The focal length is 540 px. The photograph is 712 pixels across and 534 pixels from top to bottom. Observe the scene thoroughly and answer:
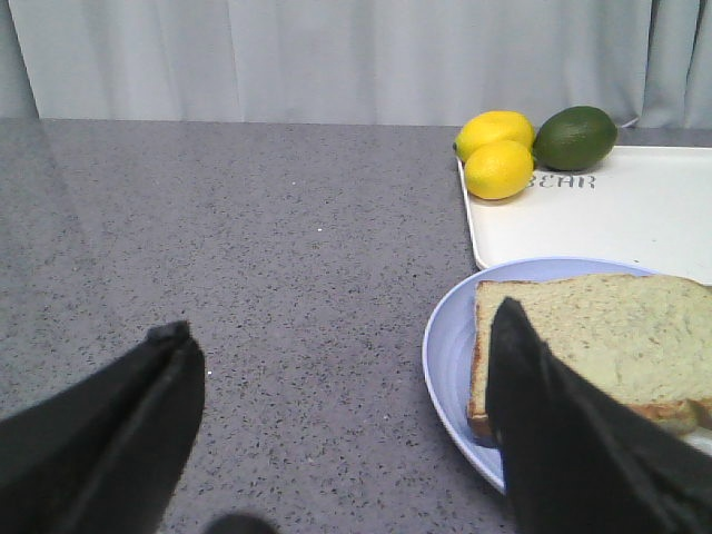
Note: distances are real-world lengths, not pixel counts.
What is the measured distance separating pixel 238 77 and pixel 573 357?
570mm

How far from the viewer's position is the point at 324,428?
1.061ft

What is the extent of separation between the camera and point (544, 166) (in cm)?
61.8

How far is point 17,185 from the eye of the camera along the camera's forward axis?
1.972 ft

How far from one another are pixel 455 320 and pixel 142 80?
0.57 metres

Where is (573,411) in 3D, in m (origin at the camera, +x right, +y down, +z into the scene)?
(0.032, 0.025, 0.082)

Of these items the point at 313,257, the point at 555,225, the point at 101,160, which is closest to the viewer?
the point at 313,257

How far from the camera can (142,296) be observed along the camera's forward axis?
43.3cm

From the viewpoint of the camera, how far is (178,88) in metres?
0.73

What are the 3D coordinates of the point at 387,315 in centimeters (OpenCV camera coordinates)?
(2.3, 5.5, 40.9)

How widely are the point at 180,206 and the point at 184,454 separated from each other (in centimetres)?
48.5

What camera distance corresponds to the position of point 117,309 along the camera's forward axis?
1.374 ft

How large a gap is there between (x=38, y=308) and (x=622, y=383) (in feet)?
1.34

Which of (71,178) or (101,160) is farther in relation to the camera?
(101,160)

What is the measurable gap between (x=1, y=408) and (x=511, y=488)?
34.8 centimetres

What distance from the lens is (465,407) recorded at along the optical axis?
0.33m

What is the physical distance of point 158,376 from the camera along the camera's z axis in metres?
0.09

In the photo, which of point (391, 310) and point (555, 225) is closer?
point (391, 310)

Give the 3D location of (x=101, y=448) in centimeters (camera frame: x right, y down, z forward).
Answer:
(-3.4, 2.8, 7.4)

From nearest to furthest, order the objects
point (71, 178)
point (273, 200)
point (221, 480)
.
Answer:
point (221, 480) < point (273, 200) < point (71, 178)

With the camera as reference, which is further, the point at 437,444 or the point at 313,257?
the point at 313,257

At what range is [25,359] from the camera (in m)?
0.38
